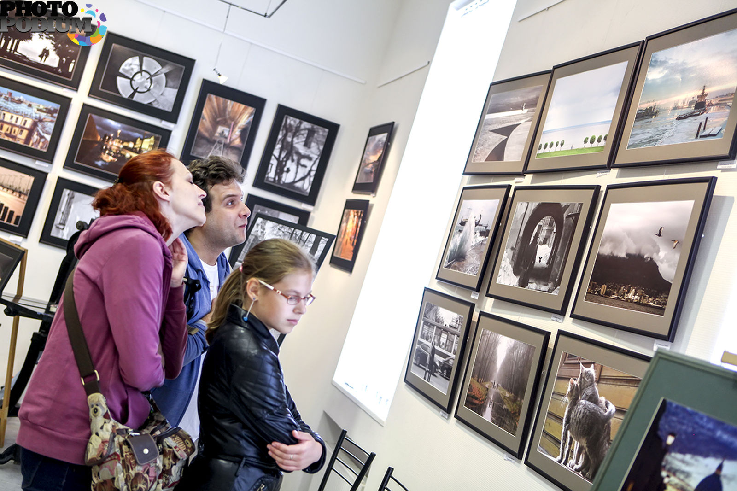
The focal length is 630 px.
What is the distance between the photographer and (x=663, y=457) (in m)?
1.54

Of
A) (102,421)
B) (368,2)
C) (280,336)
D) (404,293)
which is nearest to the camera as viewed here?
(102,421)

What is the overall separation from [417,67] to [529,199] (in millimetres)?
3006

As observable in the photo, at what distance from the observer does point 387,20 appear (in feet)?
24.1

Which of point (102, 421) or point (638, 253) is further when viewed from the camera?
point (638, 253)

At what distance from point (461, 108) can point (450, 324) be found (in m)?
1.98

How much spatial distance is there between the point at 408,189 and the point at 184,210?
3.40 m

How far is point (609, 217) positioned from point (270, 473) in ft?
5.97

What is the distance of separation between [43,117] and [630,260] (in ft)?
20.0

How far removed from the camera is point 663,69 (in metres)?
2.78

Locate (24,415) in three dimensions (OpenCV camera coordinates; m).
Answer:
(-1.03, 0.51, 1.90)

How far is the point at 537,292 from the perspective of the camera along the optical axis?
3172 mm

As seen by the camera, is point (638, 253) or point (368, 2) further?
point (368, 2)

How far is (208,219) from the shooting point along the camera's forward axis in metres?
3.00

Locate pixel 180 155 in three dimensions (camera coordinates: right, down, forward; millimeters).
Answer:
(-2021, -970, 6797)

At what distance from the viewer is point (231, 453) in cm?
216

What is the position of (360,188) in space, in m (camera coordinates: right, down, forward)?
(-0.08, -0.58, 6.38)

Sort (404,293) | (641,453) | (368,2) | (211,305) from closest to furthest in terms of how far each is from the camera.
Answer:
1. (641,453)
2. (211,305)
3. (404,293)
4. (368,2)

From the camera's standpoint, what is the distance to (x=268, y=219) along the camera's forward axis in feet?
17.6

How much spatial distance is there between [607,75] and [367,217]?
317 cm

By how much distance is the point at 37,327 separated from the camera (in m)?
6.65

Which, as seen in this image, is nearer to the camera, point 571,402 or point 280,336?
point 571,402

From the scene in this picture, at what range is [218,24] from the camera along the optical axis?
6.93m
